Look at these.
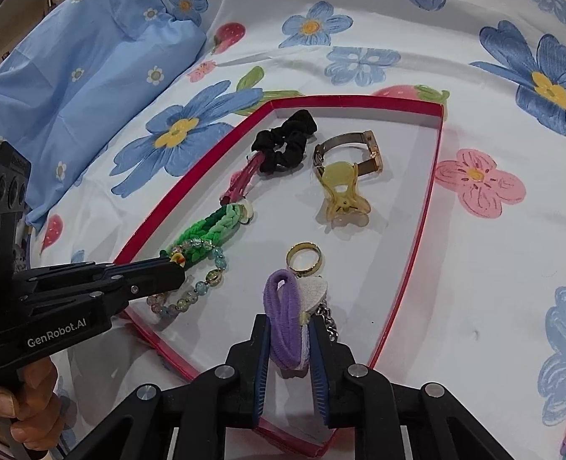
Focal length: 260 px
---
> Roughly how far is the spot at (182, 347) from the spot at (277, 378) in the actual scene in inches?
They're about 2.7 inches apart.
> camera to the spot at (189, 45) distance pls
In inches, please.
The depth is 20.1 inches.
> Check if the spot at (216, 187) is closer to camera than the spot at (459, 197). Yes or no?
No.
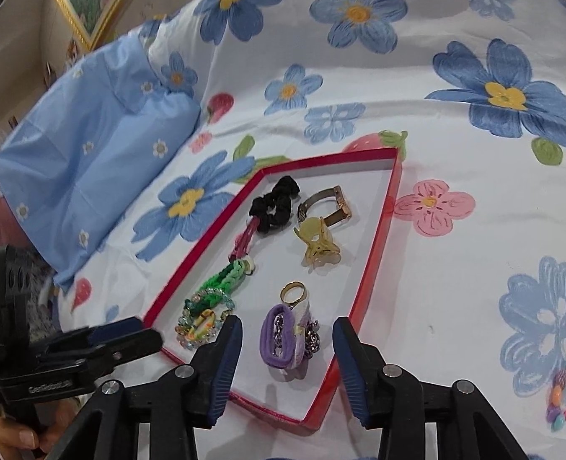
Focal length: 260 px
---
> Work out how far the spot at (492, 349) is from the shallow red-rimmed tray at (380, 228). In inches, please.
I'd say 4.8 inches.
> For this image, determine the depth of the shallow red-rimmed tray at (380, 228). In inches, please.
About 7.4 inches.
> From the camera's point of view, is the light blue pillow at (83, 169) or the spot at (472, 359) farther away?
The more distant is the light blue pillow at (83, 169).
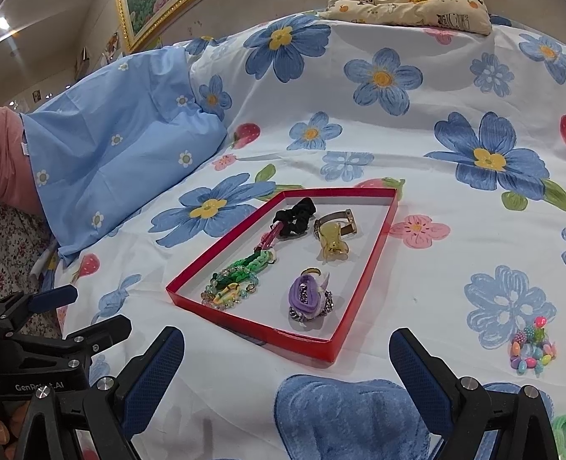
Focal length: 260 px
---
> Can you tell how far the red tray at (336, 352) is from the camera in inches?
7.0 inches, roughly.
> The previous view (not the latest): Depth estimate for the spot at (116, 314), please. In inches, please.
10.2 inches, roughly.
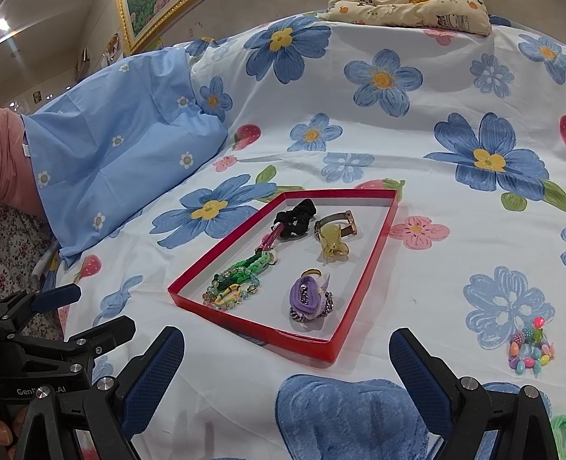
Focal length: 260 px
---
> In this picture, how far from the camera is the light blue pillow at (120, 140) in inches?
Close to 28.4 inches.
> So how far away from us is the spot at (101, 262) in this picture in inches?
The spot at (101, 262) sits about 17.9 inches away.
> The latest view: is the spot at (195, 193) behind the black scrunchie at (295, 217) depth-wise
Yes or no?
Yes.
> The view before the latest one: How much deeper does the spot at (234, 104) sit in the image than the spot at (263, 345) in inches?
By about 21.6 inches.
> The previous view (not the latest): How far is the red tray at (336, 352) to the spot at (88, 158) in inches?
I'd say 33.8 inches.
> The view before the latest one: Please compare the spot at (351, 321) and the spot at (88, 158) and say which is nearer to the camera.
The nearer one is the spot at (351, 321).
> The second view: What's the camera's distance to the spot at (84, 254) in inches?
Estimated at 19.8 inches.
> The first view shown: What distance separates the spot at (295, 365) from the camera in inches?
4.1 inches or so.
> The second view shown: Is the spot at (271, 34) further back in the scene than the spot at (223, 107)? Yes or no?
No.
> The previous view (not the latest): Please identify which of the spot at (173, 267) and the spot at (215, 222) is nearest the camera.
The spot at (173, 267).
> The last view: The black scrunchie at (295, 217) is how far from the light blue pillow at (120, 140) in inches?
About 28.5 inches.
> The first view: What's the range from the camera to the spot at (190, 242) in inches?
Approximately 7.5 inches.
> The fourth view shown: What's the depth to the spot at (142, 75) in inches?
I'd say 29.5 inches.
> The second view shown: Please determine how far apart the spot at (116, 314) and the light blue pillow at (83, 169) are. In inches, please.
Straight line: 23.9 inches.
